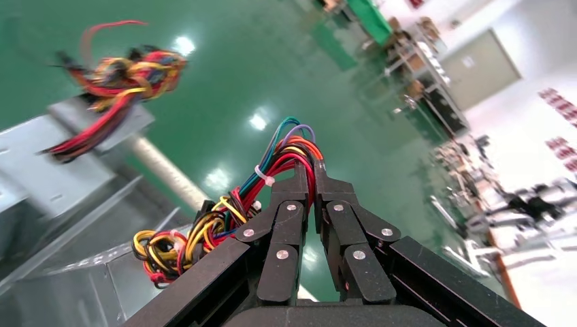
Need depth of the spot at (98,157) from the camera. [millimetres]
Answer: Somewhere near 300 millimetres.
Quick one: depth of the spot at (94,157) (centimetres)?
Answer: Estimated at 29.5 centimetres.
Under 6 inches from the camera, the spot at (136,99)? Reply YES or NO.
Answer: NO.
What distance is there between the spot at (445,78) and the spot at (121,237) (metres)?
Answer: roughly 6.674 metres
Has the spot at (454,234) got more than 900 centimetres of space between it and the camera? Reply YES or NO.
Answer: NO.
